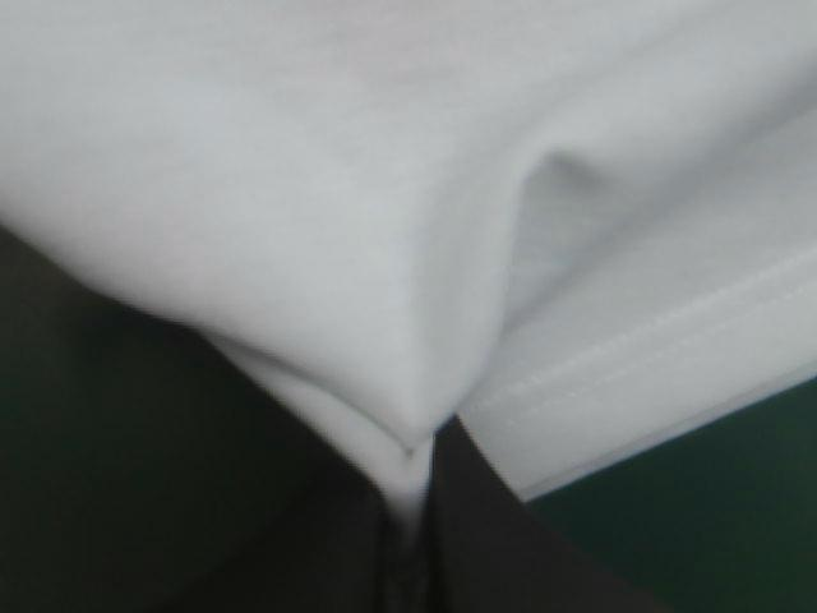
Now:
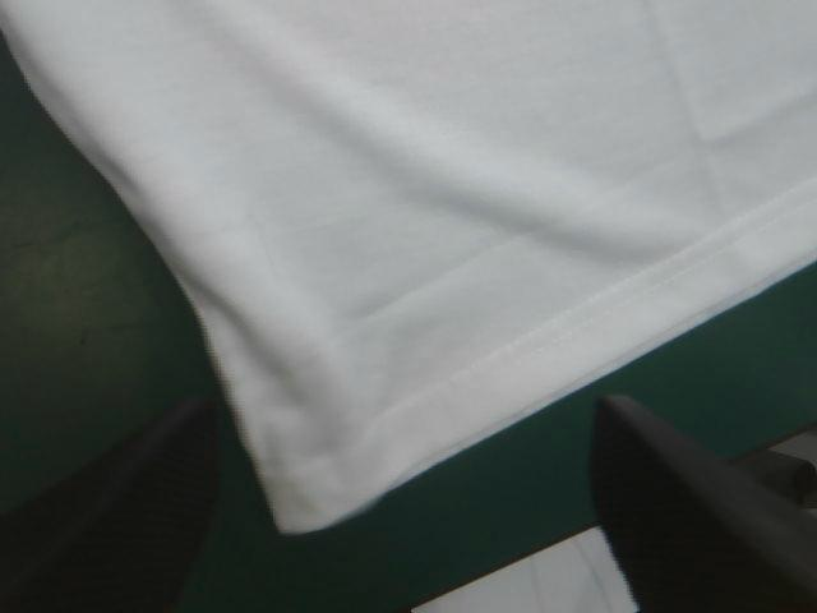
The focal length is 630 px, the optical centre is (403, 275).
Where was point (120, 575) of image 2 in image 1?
on the gripper
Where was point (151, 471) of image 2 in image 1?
on the gripper
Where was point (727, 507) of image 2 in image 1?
on the gripper
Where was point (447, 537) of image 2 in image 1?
out of view
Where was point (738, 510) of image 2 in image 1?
on the gripper
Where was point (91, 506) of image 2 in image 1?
on the gripper
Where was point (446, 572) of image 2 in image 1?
out of view
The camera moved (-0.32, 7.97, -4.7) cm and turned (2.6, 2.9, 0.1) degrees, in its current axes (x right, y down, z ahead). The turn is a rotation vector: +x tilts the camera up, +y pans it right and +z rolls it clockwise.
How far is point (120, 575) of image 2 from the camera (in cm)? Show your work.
Match in image 1: it moves with the camera, so can't triangulate
Depth by eye ≈ 8.4 cm
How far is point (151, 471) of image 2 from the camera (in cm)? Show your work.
Match in image 1: it moves with the camera, so can't triangulate
Depth by eye ≈ 9.2 cm
